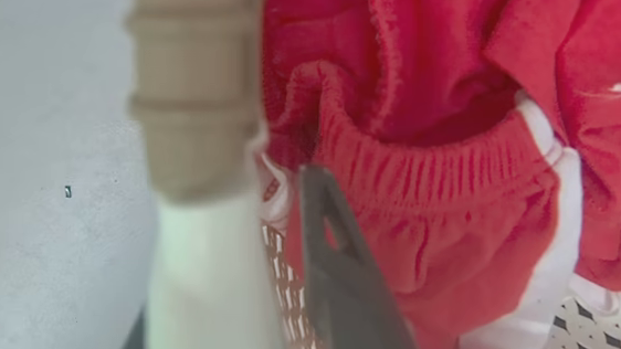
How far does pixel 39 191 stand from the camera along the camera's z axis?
1.341ft

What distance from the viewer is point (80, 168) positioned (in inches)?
15.69

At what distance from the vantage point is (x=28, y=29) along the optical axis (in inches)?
15.40

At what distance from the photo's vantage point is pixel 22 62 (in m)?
0.40
